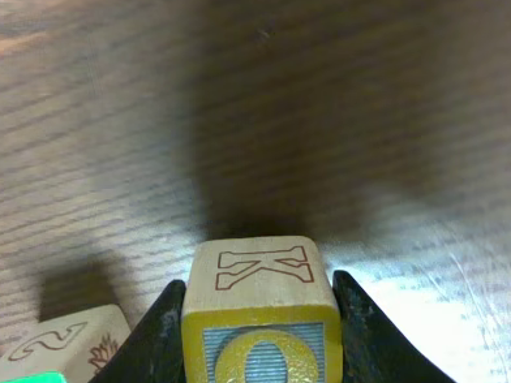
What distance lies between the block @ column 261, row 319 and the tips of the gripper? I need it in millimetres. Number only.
18
